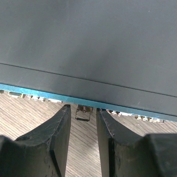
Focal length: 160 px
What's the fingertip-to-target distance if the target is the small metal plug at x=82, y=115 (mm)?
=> 7 mm
